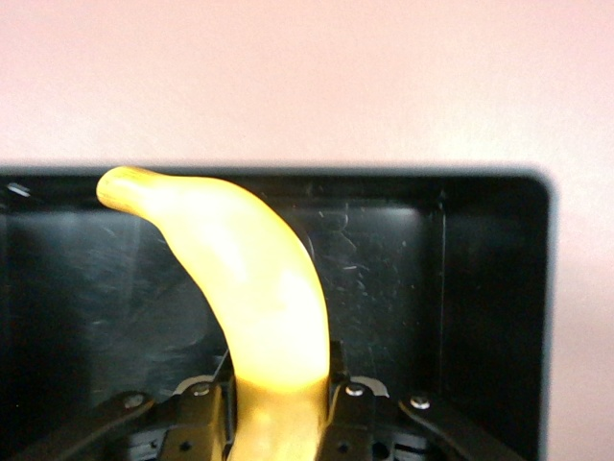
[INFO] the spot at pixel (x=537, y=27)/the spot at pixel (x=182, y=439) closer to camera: spot at pixel (x=182, y=439)
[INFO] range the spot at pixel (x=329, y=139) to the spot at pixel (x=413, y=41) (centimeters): 8.3
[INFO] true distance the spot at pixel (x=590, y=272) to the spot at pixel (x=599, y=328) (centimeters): 3.9
